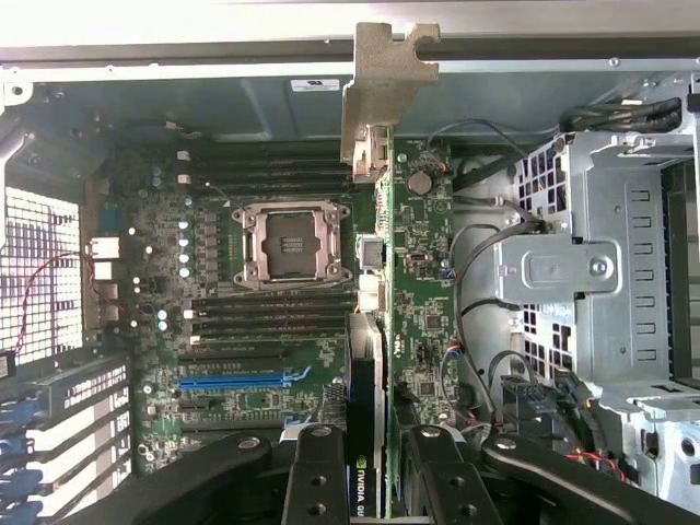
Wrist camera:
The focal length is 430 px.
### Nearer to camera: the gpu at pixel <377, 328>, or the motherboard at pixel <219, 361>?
the gpu

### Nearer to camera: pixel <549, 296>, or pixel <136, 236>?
pixel <549, 296>

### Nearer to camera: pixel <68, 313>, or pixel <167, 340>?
pixel <68, 313>

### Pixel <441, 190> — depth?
0.382 meters

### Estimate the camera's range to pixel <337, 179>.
0.376 meters

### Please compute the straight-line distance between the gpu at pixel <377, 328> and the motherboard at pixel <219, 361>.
0.261 meters

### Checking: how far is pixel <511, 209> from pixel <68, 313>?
0.379 meters

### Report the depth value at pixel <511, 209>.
0.398 meters

